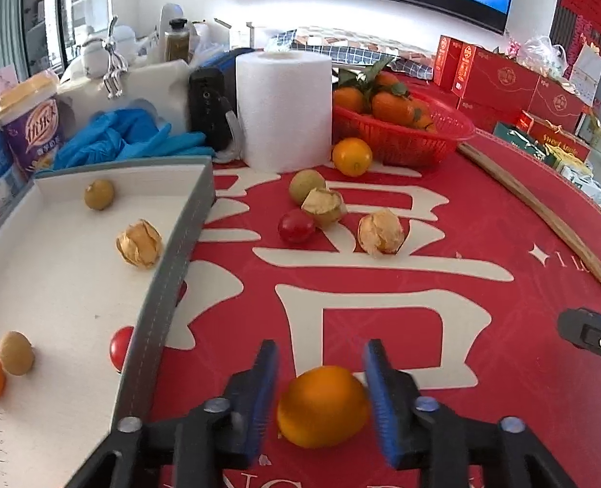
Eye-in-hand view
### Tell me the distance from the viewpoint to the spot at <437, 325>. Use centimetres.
roughly 15 centimeters

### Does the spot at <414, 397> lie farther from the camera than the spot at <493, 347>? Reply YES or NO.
NO

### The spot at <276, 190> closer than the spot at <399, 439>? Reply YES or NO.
NO

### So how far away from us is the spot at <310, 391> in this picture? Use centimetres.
roughly 9 centimeters

